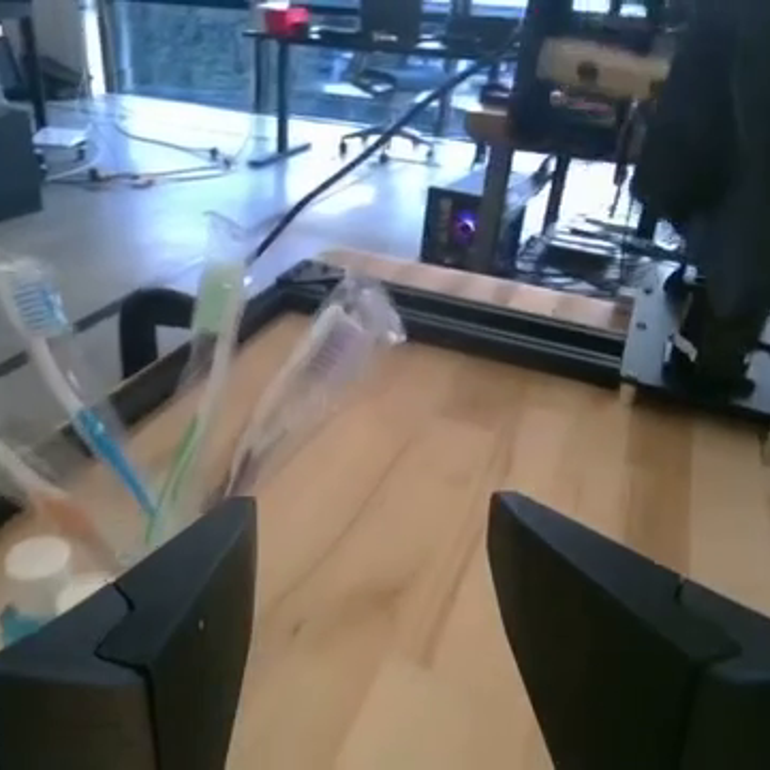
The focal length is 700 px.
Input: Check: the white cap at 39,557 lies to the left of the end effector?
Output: yes
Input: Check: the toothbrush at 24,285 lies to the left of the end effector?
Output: yes
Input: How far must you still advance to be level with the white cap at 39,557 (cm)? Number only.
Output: 11.4
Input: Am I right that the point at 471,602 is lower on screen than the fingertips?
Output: yes
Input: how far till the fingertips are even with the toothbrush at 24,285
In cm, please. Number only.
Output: 15.7
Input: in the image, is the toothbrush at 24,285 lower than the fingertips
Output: no
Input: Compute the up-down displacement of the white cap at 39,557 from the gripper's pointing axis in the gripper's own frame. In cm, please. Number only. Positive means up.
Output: -8.4
